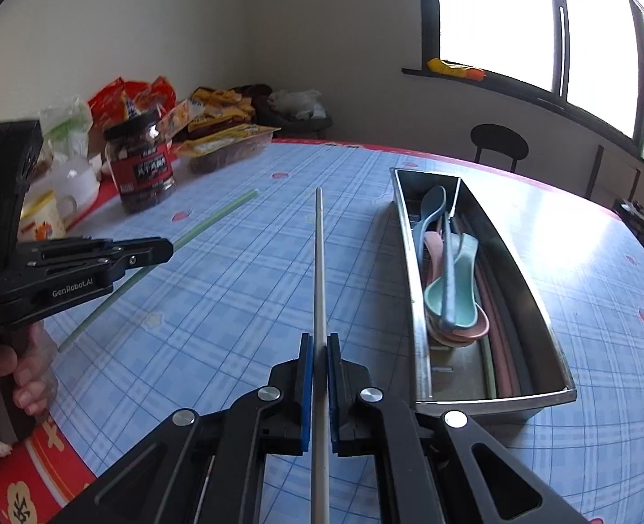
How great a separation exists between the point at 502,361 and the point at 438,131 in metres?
1.168

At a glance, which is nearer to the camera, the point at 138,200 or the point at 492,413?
the point at 492,413

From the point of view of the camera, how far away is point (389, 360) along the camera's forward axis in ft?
0.530

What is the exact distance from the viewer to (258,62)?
1087 mm

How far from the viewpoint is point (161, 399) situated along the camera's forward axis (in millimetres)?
136

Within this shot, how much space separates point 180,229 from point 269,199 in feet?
0.381

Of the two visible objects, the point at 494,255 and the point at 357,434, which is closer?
the point at 357,434

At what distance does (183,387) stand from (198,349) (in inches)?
1.21

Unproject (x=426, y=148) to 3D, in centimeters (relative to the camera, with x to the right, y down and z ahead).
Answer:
(47.1, -51.2, 110.5)

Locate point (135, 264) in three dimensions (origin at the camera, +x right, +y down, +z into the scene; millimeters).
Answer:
(-126, 1, 156)

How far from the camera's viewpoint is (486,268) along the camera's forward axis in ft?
0.710

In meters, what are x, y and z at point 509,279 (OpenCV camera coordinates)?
(0.144, 0.012, 0.177)

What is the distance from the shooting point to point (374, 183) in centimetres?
37.1

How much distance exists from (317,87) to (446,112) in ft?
1.950

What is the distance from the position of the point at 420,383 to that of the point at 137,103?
0.859 m

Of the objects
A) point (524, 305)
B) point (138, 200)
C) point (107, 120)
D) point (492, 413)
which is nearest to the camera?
point (492, 413)

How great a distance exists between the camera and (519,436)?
4.23 inches

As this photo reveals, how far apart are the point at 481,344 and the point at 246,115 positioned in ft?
3.244

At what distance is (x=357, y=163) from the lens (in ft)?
1.456

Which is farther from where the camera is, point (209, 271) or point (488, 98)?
point (488, 98)

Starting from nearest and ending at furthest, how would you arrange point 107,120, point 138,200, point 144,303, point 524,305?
point 524,305 → point 144,303 → point 138,200 → point 107,120

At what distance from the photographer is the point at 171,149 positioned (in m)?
0.613

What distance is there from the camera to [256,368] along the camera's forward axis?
15.8 centimetres
